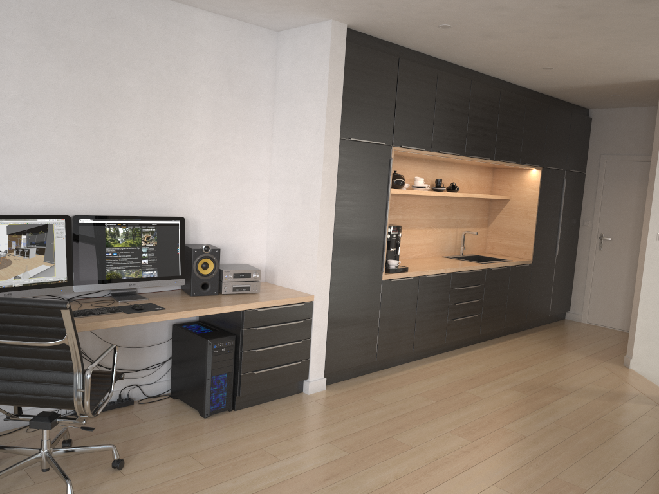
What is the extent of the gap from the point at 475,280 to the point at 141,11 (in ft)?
12.6

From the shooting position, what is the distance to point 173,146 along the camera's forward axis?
3.90 m

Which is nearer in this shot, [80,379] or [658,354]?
[80,379]

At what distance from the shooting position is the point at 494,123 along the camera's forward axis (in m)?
5.59

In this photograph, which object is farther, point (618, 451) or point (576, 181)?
point (576, 181)

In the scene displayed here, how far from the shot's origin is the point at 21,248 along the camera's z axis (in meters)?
3.19

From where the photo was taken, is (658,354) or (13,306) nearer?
(13,306)

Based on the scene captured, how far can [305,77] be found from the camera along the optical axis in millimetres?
4171

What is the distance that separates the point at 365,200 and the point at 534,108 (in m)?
2.78

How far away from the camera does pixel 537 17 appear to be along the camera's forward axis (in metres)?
3.61

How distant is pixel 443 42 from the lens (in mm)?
4391

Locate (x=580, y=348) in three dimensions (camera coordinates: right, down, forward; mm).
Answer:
(2670, 1077, 6062)

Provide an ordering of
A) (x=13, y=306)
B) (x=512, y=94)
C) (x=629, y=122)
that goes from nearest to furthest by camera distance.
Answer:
(x=13, y=306), (x=512, y=94), (x=629, y=122)

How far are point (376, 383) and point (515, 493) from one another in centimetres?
168

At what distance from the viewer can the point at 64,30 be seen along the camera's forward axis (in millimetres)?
3329

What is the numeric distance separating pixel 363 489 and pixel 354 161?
2.32 meters

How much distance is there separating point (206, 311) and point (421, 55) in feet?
9.18

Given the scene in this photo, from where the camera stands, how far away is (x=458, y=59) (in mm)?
4916

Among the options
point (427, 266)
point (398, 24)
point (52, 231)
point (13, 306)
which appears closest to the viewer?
point (13, 306)

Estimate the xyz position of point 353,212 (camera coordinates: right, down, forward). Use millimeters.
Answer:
(184, -263, 4355)

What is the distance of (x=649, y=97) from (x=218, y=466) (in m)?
5.74

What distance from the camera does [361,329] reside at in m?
4.59

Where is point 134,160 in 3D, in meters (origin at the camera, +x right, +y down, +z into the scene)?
(-1.27, -0.56, 3.72)
